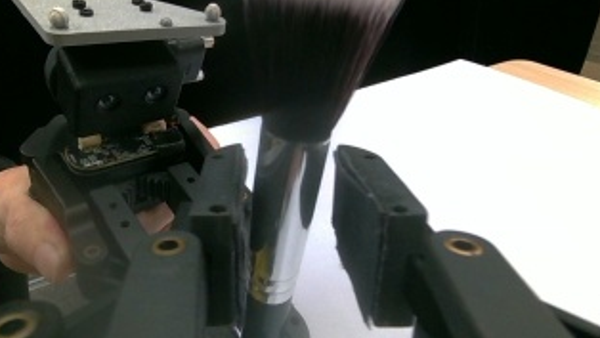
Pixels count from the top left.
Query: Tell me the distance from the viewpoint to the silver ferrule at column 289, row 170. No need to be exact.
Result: Relative to the camera, the silver ferrule at column 289, row 170 sits at a depth of 9 cm.
